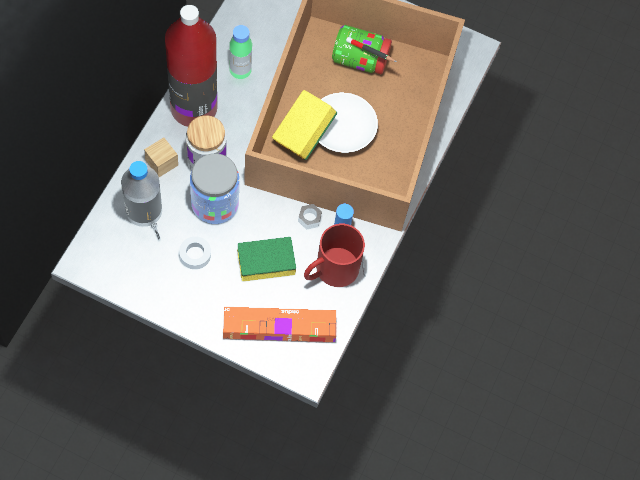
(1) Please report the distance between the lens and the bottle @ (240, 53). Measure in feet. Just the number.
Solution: 7.8
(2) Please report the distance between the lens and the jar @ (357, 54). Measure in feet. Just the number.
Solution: 8.0
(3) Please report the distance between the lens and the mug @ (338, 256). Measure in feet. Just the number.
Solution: 7.6
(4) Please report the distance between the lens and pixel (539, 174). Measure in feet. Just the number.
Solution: 10.2
